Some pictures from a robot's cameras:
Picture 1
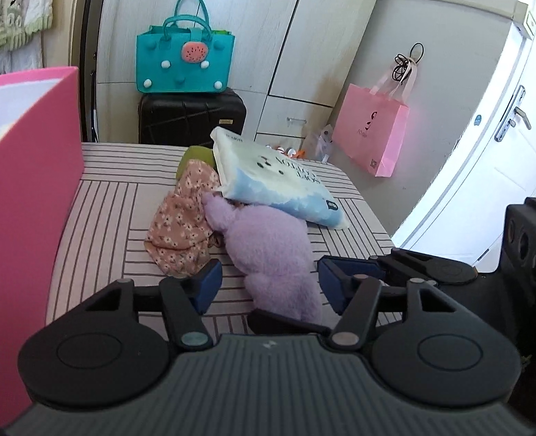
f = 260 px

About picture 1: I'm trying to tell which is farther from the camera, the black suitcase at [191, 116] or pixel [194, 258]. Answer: The black suitcase at [191, 116]
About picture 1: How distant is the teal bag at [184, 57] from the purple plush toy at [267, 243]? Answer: 68.1 cm
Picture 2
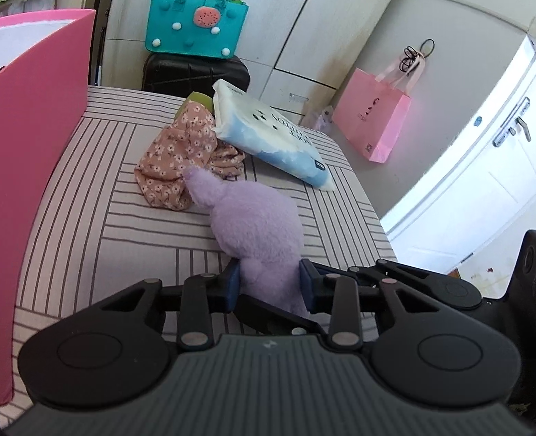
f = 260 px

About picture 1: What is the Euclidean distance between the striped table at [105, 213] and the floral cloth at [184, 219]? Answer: 8.4 cm
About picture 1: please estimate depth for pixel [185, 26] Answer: 66.5 cm
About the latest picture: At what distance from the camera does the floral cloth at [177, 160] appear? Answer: 17.7 cm
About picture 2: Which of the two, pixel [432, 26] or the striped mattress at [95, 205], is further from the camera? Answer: Pixel [432, 26]
